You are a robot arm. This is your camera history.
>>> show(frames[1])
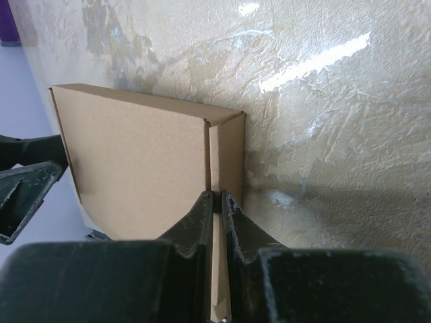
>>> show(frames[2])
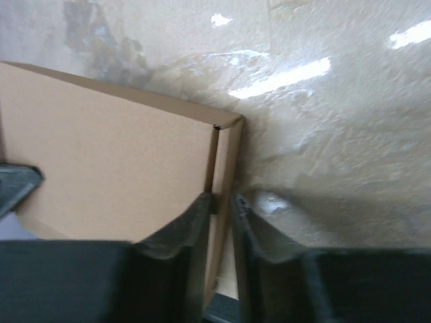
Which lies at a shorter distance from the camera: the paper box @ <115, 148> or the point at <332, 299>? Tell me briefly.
Closer: the point at <332, 299>
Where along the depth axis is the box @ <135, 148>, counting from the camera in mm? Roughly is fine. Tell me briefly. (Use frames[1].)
Roughly 180 mm from the viewpoint.
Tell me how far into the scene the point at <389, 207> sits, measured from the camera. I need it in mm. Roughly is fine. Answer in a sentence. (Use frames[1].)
I'd estimate 106 mm.
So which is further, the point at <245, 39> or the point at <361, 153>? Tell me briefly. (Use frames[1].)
The point at <245, 39>.
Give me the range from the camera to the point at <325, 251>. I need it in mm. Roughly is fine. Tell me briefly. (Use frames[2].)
Depth: 33 mm.
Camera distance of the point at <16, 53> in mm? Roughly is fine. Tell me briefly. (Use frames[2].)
About 441 mm.
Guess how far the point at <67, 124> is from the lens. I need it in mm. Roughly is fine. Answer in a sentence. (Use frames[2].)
The point at <67, 124> sits about 188 mm away.
